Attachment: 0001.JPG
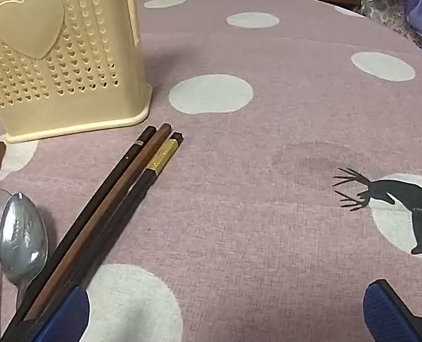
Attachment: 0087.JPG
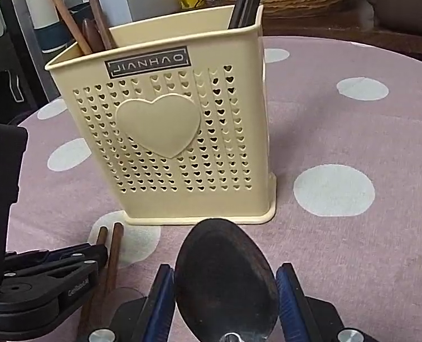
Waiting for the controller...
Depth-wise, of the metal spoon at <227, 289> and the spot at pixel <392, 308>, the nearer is the metal spoon at <227, 289>.
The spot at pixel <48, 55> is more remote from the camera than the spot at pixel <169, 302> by 67.4 centimetres.
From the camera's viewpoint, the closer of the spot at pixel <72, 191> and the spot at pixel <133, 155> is the spot at pixel <133, 155>.
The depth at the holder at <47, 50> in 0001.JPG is 21.1 centimetres.
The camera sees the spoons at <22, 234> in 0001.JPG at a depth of 16.8 centimetres.
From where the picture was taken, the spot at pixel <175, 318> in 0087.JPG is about 21.5 centimetres away.
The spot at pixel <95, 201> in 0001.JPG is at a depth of 19.3 centimetres.
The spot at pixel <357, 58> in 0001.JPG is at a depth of 32.7 centimetres.
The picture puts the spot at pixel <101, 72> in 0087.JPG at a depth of 20.0 centimetres.
